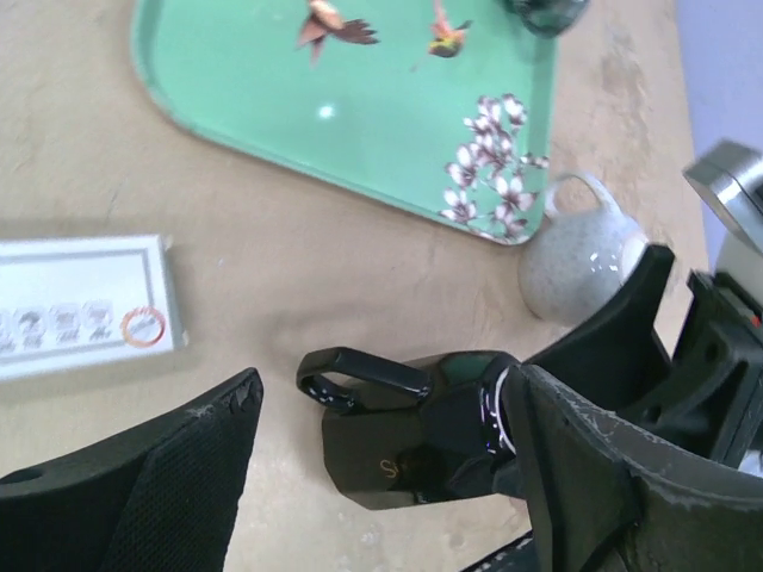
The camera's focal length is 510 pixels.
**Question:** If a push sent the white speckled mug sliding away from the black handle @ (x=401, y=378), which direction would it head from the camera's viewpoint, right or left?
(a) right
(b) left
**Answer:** a

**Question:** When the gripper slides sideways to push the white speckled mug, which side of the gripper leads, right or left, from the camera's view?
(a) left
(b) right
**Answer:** b

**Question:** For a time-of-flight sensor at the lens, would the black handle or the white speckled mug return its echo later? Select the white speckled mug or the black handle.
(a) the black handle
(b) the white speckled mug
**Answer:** b

